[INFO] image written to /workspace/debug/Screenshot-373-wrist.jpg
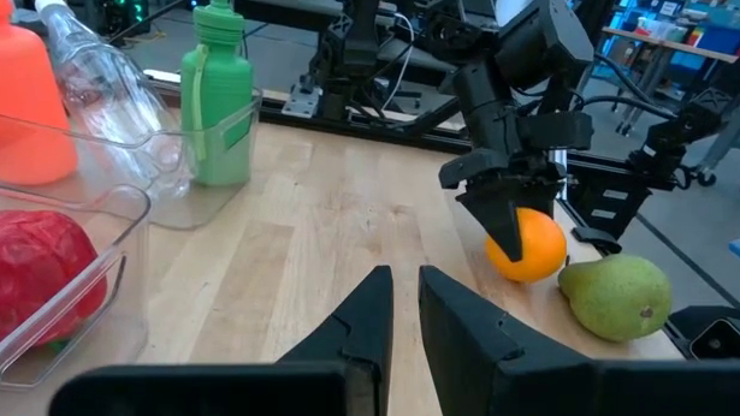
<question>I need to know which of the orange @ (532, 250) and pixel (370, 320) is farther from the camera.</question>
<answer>the orange @ (532, 250)</answer>
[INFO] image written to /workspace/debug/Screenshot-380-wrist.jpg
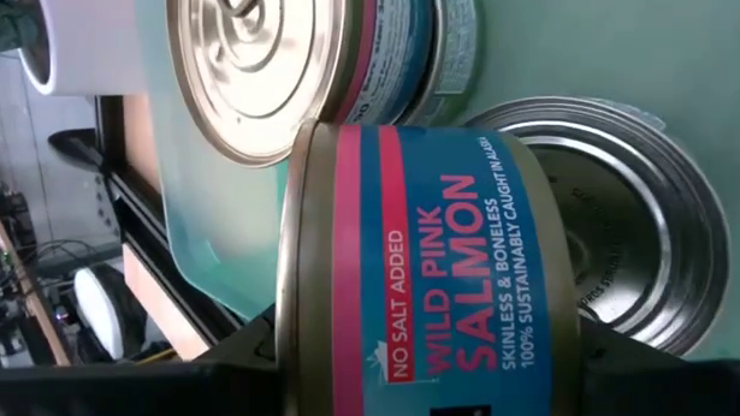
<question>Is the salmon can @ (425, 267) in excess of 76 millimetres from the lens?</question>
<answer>no</answer>
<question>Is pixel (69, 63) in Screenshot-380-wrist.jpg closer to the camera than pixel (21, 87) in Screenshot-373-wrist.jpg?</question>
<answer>yes</answer>
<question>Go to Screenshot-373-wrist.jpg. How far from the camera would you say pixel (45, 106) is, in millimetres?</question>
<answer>363 millimetres</answer>
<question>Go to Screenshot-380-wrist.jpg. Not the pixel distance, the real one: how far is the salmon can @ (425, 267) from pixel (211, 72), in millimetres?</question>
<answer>121 millimetres</answer>
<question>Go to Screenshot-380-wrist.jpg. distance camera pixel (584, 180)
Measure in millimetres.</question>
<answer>113 millimetres</answer>
